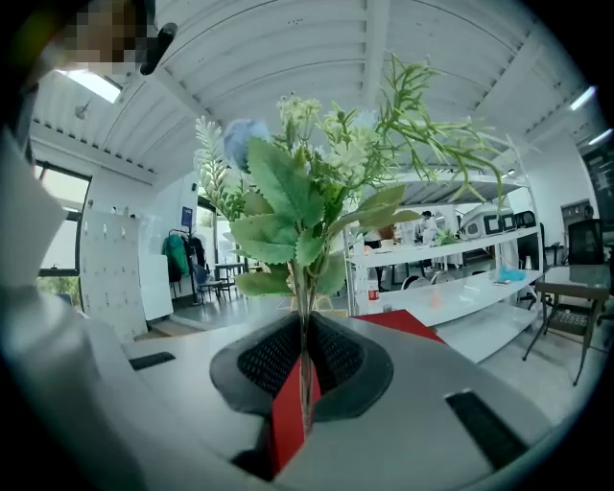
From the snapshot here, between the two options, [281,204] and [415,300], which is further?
[415,300]

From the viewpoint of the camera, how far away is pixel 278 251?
0.326 ft

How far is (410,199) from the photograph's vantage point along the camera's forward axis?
1100 millimetres

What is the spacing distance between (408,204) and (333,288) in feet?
4.943

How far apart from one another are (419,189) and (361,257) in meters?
0.718

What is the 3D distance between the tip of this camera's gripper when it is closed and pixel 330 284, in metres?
0.033

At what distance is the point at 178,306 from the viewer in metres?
2.099

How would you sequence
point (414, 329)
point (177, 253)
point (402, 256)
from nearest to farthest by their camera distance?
1. point (414, 329)
2. point (402, 256)
3. point (177, 253)

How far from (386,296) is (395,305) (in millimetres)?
213

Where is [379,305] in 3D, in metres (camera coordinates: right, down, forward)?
(0.495, 0.434, 0.877)

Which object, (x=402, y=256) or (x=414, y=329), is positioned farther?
(x=402, y=256)

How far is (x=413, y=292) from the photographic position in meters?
1.030

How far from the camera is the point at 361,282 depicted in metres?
0.662

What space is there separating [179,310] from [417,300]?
11.453 feet

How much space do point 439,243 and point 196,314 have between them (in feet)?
10.620

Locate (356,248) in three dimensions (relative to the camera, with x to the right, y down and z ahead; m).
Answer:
(0.244, 0.036, 0.685)

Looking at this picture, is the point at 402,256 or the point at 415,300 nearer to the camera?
the point at 402,256

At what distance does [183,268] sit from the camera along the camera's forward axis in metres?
2.308

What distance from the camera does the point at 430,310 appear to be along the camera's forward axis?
657 mm

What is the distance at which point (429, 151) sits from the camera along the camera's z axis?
3.074 ft

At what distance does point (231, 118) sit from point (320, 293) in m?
2.332

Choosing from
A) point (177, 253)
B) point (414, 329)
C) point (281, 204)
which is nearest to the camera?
point (281, 204)

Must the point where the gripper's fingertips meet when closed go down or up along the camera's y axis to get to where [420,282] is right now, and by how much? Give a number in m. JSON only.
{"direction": "down", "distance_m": 0.352}

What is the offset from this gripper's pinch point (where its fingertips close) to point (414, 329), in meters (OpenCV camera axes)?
(0.393, 0.260, 0.291)

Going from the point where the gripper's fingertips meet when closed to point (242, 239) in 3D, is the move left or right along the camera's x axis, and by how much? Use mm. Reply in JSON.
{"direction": "left", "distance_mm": 39}

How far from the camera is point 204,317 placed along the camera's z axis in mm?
1881

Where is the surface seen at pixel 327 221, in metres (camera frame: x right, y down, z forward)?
(0.015, -0.015, 0.104)
